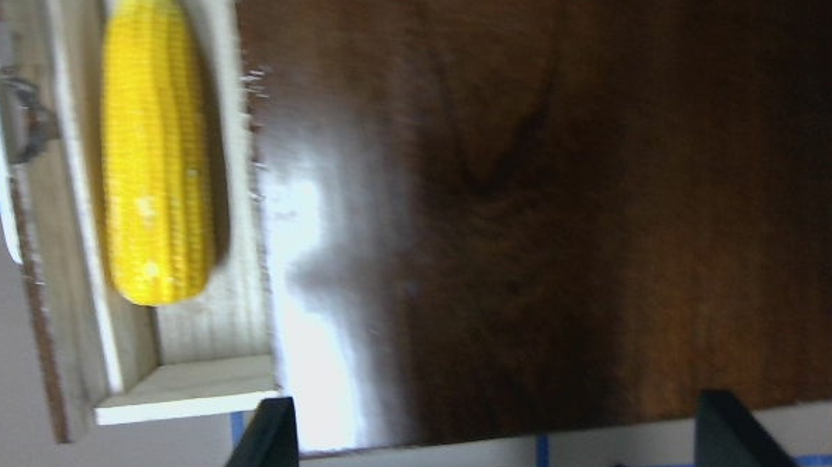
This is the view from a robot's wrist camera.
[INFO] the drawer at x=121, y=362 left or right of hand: left
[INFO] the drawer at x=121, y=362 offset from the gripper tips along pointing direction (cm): 23
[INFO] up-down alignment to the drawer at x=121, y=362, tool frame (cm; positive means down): 8
